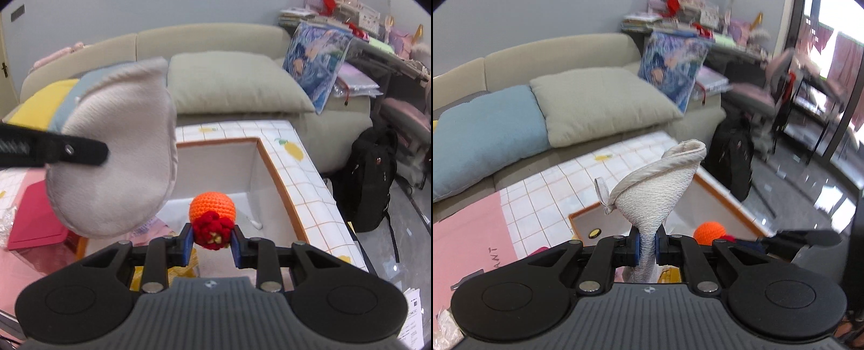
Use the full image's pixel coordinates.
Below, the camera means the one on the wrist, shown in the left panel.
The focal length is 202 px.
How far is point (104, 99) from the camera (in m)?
0.108
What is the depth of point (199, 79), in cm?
50.5
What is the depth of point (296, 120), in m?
0.582
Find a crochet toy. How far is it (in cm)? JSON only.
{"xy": [212, 215], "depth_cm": 13.3}
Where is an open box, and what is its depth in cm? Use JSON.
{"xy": [280, 188], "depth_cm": 21.4}
